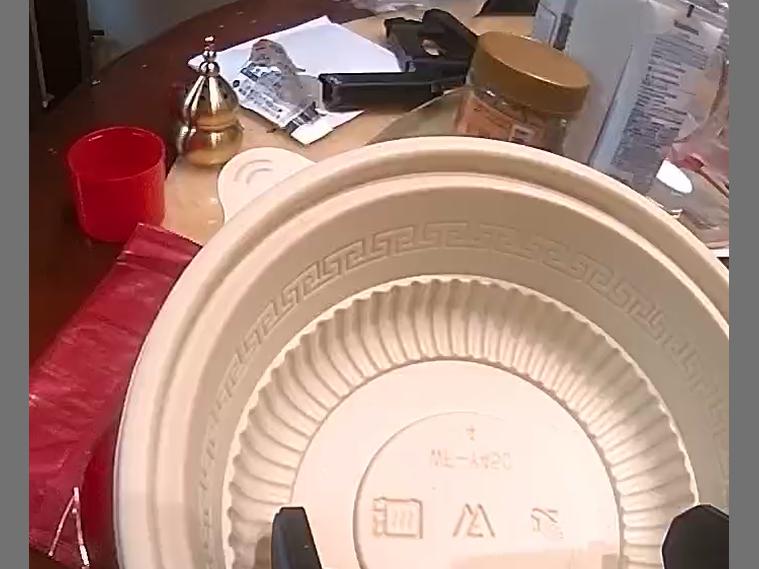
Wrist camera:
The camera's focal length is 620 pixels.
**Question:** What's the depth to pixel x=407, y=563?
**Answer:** About 12.4 cm

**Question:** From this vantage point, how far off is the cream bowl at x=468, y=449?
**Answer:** About 14.4 cm

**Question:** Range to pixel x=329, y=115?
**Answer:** About 43.9 cm

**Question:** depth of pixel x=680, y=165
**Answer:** About 47.3 cm

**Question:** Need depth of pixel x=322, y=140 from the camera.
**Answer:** About 42.2 cm

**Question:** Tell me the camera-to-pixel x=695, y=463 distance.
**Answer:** About 13.7 cm

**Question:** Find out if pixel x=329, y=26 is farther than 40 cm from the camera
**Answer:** Yep

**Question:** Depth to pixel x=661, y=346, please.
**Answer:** About 14.4 cm

